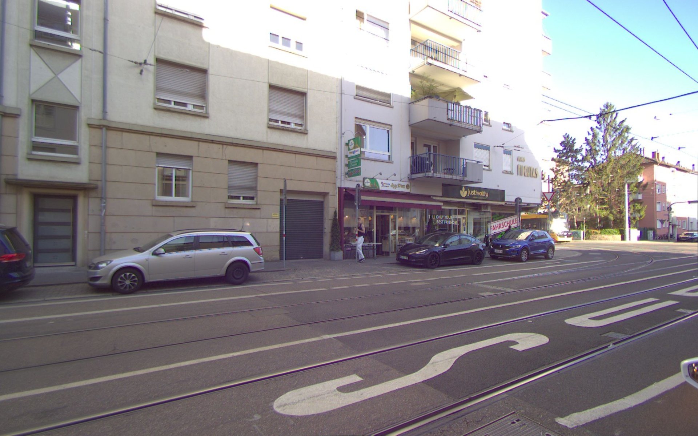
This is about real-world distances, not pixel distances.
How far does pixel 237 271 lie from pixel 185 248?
62.0 inches

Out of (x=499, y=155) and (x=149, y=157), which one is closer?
(x=149, y=157)

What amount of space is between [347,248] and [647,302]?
1210 centimetres

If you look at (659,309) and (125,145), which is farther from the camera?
(125,145)

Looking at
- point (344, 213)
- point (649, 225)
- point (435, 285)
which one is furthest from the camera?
point (649, 225)

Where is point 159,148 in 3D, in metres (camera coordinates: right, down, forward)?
(-6.78, -2.46, 12.60)

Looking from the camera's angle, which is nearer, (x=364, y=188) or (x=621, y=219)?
(x=364, y=188)

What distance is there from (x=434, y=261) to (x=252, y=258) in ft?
25.1

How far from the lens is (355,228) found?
15212mm

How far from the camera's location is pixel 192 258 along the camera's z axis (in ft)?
31.5

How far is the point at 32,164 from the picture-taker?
10.8m

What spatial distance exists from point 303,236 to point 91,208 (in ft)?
25.7

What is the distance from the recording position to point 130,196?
12.2 meters

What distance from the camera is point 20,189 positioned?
10.6m

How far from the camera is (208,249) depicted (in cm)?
986

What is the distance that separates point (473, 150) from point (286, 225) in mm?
13090

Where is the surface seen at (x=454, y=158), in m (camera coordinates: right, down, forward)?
(6.17, -3.61, 21.55)

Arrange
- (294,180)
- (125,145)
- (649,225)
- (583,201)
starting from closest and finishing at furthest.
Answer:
(125,145), (294,180), (649,225), (583,201)

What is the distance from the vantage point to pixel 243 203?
14192mm

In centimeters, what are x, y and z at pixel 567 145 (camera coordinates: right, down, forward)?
(3458, -1156, 5733)

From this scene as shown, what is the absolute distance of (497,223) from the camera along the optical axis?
85.2 ft

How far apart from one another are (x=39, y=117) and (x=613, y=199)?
217 ft

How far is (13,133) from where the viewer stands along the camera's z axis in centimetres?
1055
